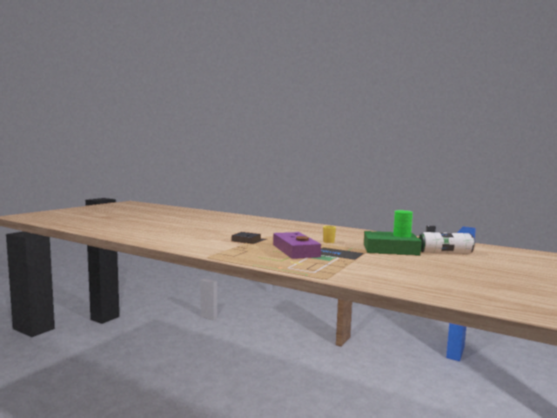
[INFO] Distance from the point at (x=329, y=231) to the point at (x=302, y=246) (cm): 19 centimetres
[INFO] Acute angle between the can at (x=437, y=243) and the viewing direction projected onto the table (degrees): 89°
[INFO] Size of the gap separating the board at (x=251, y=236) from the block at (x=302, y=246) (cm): 6 centimetres
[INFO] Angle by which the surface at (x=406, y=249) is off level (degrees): 90°
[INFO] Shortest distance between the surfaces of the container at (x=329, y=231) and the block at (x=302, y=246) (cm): 8 centimetres
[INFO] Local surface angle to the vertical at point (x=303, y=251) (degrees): 0°
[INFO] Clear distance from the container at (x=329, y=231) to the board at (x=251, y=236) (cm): 18 centimetres
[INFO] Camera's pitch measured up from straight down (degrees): 82°
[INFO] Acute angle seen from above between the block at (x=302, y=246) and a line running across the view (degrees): 72°
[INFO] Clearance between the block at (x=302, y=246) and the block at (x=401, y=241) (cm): 14 centimetres
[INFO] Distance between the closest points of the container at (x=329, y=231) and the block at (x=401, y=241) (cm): 8 centimetres
